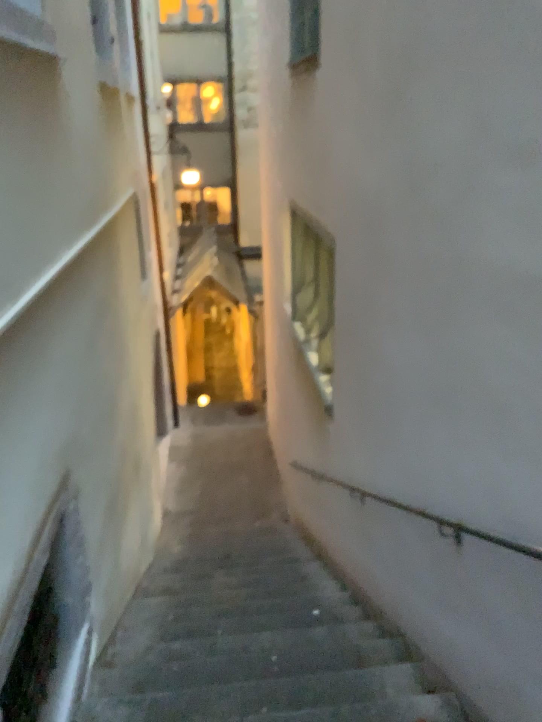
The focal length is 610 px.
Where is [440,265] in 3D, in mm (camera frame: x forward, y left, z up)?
(2414, -672, 347)

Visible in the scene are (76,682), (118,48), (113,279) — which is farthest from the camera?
(118,48)

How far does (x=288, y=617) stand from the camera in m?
3.83

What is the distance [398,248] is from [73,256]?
5.24 ft

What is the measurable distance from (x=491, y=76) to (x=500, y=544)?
1505 millimetres

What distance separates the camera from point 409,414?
294cm

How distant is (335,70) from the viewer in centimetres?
385

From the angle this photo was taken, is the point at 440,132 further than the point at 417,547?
No

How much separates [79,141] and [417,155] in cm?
192

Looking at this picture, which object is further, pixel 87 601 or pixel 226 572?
pixel 226 572

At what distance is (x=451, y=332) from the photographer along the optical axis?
7.70ft

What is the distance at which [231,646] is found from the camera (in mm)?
3412

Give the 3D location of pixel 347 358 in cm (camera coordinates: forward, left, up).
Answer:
(398, -50, -3)

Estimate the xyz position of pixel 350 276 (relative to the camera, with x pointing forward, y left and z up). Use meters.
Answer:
(3.82, -0.50, 0.48)

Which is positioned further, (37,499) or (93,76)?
(93,76)

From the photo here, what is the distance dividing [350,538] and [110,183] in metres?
3.02

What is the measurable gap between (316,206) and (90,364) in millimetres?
2332

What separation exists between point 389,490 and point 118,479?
1.83 meters

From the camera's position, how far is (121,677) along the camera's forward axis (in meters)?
3.08

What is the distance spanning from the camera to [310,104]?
461cm

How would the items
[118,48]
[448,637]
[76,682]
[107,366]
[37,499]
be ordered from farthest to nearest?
1. [118,48]
2. [107,366]
3. [76,682]
4. [448,637]
5. [37,499]

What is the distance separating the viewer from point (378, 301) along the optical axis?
10.9 ft

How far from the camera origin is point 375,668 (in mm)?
3020
